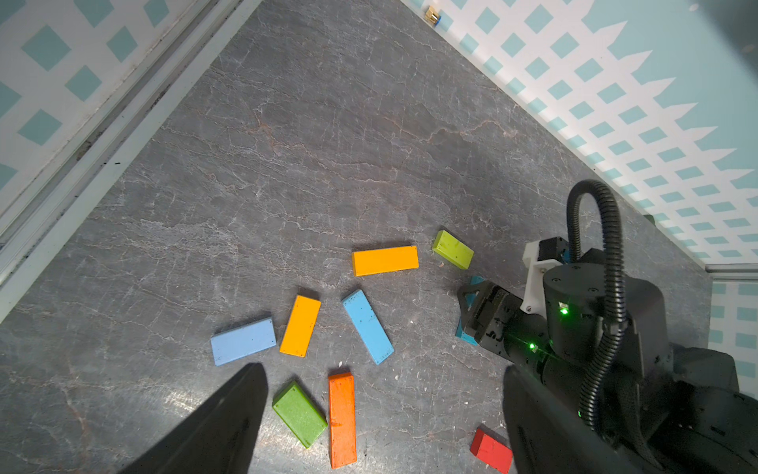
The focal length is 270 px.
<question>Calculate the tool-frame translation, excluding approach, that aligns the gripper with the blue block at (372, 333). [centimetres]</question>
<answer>left: 1.2 centimetres, down: 16.9 centimetres</answer>
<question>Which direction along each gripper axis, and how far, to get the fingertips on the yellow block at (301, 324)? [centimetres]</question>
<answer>left: 9.3 centimetres, down: 14.0 centimetres, forward: 16.3 centimetres</answer>
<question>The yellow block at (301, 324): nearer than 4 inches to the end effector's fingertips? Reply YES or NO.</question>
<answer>NO</answer>
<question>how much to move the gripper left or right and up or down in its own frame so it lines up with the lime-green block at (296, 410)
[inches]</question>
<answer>left: 3.7 inches, down: 8.3 inches</answer>
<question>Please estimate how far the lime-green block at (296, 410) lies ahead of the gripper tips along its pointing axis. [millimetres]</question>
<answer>about 114 millimetres</answer>
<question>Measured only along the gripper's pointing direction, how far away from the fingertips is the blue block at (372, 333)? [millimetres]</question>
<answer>about 179 millimetres</answer>
